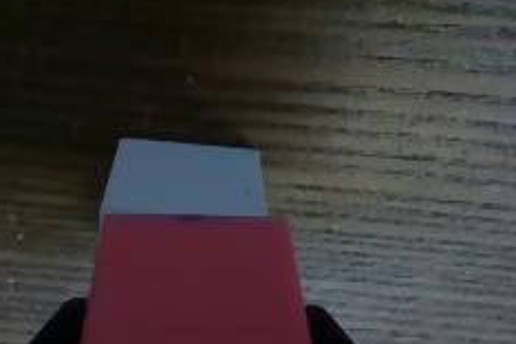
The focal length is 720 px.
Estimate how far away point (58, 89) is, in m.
0.128
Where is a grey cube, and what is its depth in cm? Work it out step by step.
Location: (184, 179)
Edges: (108, 178), (260, 176)
Size in the image = sqrt((260 - 108)^2 + (178 - 176)^2) = 152 px
Physical size ≈ 2.5 cm
Depth = focal length * physical size / size in the image = 720 * 2.5 / 152 = 11.8 cm
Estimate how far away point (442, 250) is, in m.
0.137
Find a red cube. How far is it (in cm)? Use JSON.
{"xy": [199, 314], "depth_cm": 8.0}
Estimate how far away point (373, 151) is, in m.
0.130
